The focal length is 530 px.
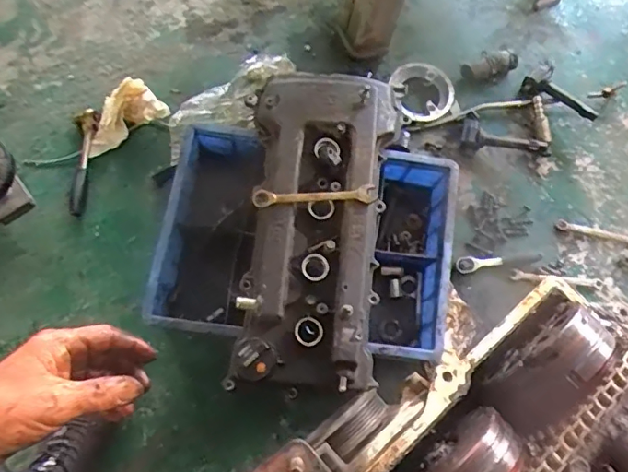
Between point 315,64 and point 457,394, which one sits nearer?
point 457,394

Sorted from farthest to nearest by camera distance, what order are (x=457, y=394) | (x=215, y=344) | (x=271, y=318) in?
(x=215, y=344) → (x=271, y=318) → (x=457, y=394)

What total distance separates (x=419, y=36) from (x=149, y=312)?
692 mm

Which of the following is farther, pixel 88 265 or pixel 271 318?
pixel 88 265

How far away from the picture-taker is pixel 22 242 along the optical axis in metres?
0.858

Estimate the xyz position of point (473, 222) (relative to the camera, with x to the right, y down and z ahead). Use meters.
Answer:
(0.279, -0.023, 0.923)

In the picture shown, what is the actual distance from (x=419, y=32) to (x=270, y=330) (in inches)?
24.97

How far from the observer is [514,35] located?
100.9 centimetres

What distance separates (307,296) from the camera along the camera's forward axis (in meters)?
0.716

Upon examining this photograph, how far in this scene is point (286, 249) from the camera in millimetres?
726

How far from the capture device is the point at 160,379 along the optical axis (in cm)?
82.4

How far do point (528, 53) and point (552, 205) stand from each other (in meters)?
0.303

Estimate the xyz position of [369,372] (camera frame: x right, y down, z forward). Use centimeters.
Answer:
(7.6, 18.8, 72.6)

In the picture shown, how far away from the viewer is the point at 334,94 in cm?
72.8

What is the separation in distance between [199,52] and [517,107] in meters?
0.576

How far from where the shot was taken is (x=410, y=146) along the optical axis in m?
0.934

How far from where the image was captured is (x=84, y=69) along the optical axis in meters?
0.910

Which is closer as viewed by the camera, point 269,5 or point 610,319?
point 610,319

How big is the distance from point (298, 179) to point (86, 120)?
0.413 metres

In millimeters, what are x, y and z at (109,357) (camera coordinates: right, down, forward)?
(-151, 89, 390)

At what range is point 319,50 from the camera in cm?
98.2

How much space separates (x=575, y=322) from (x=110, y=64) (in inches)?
35.75

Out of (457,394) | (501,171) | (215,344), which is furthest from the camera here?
(501,171)
